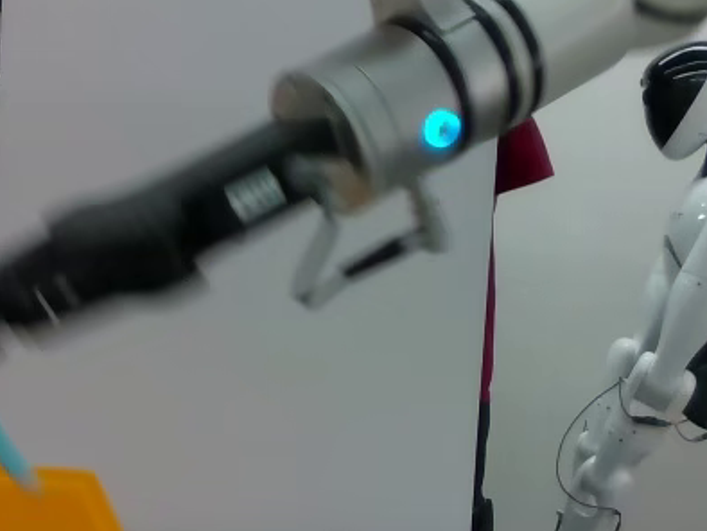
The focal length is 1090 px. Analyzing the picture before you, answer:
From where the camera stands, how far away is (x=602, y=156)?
97.65 inches

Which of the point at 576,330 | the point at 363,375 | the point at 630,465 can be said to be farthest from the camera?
the point at 576,330

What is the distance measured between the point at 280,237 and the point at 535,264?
1695 millimetres

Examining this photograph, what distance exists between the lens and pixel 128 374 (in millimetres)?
858

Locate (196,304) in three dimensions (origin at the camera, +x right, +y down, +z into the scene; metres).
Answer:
(-0.124, 0.030, 0.854)

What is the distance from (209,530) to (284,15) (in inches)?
16.00

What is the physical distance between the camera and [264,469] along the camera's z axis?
2.773 ft

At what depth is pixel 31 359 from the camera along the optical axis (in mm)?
865

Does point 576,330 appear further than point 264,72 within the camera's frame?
Yes

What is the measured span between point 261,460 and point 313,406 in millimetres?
59

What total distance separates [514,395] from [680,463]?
15.27 inches

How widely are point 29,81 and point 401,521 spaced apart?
454 millimetres

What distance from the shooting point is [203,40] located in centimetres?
85.9

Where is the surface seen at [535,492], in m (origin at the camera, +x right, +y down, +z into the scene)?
(0.403, 0.506, 2.455)

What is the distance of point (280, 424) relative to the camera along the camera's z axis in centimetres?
84.5

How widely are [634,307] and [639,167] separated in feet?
1.012

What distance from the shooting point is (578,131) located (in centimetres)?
249.2

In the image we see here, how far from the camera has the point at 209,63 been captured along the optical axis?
2.816 feet

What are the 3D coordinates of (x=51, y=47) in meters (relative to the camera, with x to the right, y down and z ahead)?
(-0.242, -0.175, 0.869)

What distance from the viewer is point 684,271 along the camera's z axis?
6.307 ft

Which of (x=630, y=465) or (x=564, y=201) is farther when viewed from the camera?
(x=564, y=201)

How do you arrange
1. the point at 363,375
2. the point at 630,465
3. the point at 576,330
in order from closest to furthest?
the point at 363,375
the point at 630,465
the point at 576,330
